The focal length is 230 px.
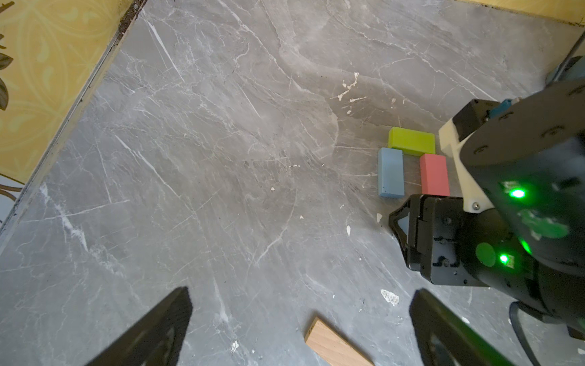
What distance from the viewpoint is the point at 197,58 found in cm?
35.0

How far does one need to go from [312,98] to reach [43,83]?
370 millimetres

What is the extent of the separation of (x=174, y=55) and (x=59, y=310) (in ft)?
1.093

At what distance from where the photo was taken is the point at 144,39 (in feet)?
1.166

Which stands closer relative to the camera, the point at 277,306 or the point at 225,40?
the point at 277,306

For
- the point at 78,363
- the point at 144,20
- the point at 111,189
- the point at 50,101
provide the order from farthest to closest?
1. the point at 144,20
2. the point at 50,101
3. the point at 111,189
4. the point at 78,363

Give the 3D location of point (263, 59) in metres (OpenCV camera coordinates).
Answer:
(-0.047, -0.186, 0.356)

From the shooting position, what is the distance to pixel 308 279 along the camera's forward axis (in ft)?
0.872

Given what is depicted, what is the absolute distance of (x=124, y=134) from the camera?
30.6cm

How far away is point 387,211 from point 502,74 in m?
0.321

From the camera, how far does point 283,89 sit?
0.341 metres

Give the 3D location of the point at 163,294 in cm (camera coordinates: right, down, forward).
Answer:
(-14.0, 11.3, 25.4)

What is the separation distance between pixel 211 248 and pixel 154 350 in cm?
19.3

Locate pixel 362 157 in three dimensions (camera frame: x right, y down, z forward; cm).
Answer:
(9.8, -3.4, 31.4)

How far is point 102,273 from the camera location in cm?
25.7

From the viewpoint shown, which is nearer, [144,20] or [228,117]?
[228,117]

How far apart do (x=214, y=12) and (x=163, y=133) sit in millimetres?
227

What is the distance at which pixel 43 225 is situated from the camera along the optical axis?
26.9 cm

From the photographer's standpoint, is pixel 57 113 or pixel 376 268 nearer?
pixel 376 268

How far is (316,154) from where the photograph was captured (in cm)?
31.2

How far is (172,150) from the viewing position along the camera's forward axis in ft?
0.994

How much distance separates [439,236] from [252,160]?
222 mm

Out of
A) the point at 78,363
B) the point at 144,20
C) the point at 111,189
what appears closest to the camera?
the point at 78,363
